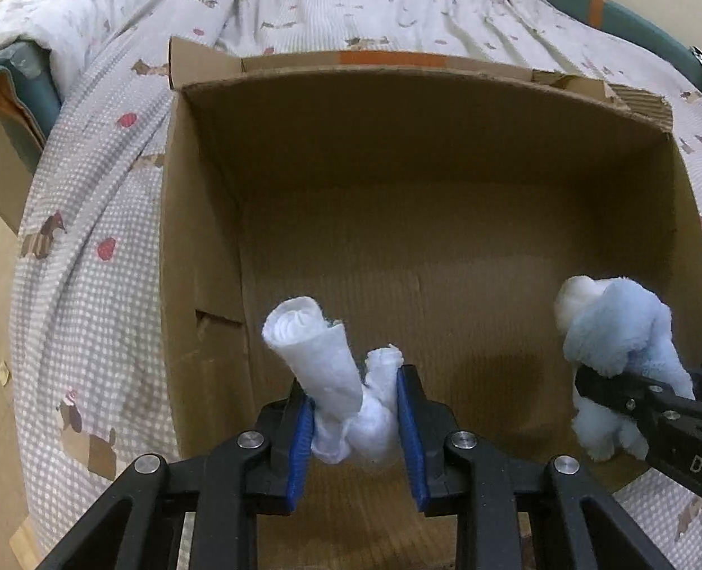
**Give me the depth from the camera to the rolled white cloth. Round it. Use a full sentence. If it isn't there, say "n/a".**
The distance from the camera to the rolled white cloth is 4 inches.

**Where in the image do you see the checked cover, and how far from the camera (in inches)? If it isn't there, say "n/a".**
column 96, row 214, 10 inches

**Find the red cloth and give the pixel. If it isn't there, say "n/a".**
n/a

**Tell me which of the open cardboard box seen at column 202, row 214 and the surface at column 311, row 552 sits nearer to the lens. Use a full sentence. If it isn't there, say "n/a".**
Of the open cardboard box seen at column 202, row 214 and the surface at column 311, row 552, the shallower in depth is the surface at column 311, row 552.

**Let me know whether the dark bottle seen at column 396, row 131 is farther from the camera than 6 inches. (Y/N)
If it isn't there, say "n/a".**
n/a

